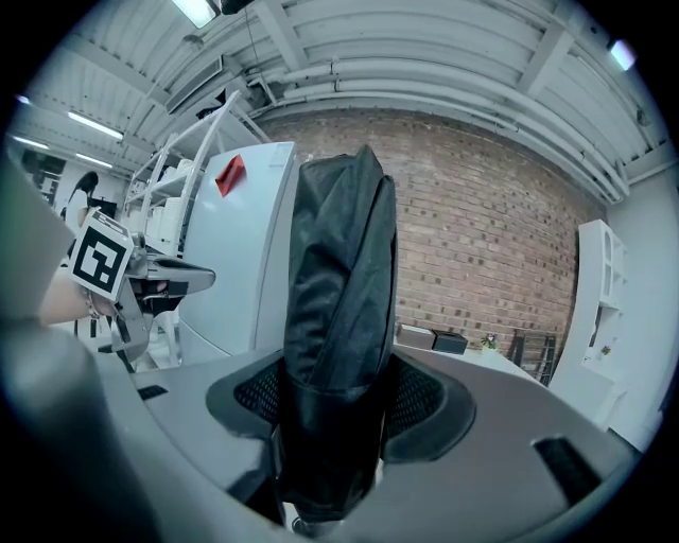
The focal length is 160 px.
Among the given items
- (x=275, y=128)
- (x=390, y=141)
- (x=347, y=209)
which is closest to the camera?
(x=347, y=209)

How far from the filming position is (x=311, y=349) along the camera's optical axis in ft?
0.210

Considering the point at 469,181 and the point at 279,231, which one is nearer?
the point at 279,231

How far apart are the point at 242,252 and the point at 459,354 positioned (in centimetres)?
119.1

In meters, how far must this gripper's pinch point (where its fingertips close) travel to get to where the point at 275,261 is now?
0.538

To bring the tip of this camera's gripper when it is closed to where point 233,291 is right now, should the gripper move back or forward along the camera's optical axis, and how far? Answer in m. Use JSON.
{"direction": "forward", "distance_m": 0.404}

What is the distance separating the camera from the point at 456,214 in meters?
0.874

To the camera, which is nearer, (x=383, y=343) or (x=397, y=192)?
(x=383, y=343)

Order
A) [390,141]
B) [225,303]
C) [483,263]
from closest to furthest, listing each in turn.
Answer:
[225,303] → [483,263] → [390,141]

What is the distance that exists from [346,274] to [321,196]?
0.034m

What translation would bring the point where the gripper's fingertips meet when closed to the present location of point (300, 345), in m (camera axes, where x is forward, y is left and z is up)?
(-0.042, 0.010, 0.020)

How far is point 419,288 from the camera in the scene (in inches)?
36.54

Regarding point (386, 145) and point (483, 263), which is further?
point (386, 145)

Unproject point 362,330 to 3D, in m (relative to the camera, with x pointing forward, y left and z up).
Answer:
(0.064, -0.010, -0.025)

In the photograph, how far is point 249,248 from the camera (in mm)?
499

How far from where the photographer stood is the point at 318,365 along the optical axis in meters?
0.063

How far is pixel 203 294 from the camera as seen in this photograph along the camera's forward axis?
0.550 meters

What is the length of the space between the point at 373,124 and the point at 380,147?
0.867ft

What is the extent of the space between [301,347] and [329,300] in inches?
0.97

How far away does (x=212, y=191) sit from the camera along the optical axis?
55.2 cm

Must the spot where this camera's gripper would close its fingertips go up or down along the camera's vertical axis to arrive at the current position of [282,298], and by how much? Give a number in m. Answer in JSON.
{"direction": "down", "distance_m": 0.079}

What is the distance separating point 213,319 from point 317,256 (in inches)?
28.00

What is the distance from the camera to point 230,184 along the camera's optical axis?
51.7cm

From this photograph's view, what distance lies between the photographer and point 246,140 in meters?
0.850

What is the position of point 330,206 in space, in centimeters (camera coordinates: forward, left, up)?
(6.3, 0.3, 2.6)

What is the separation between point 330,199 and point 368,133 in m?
1.424

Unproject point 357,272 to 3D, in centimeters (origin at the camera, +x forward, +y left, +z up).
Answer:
(6.3, -0.7, -0.1)
